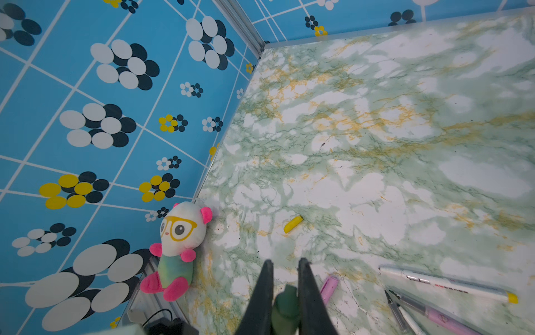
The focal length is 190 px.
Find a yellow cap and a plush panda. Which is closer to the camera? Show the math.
Yellow cap: pixel (293, 224), depth ≈ 34.8 cm
Plush panda: pixel (181, 232), depth ≈ 41.2 cm
Compare the depths: 34.8 < 41.2
Closer to the camera: yellow cap
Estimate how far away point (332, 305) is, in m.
0.283
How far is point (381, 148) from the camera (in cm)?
31.8
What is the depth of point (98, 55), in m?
0.370
